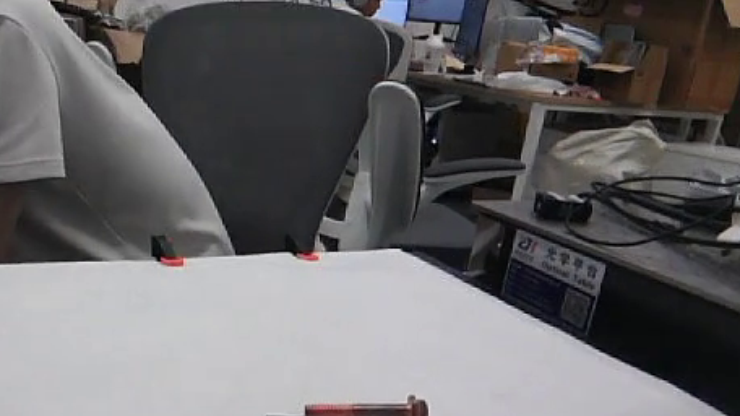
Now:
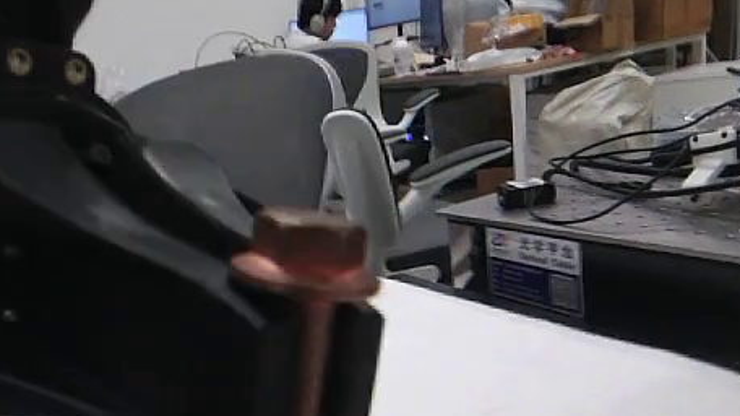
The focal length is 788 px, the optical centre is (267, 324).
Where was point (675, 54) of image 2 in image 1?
[688, 127]
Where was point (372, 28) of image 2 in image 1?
[410, 19]
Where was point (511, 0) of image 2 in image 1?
[554, 30]
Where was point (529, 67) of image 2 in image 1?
[553, 100]
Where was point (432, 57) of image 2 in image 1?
[462, 64]
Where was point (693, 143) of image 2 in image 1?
[738, 201]
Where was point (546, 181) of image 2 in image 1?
[584, 201]
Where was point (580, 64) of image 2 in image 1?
[600, 110]
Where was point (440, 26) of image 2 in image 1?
[478, 36]
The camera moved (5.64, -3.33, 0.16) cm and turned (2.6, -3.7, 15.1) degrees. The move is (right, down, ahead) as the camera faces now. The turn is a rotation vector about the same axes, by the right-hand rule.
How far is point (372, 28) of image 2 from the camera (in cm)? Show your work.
Match in image 1: (410, 19)
Lens distortion: small
With the camera's turn undone = (410, 19) rotated by (-2.6, 3.7, -15.1) degrees = (380, 23)
Disparity in x = 380 - 372 = 8 px, too small to triangulate
Depth ≈ 385.8 cm
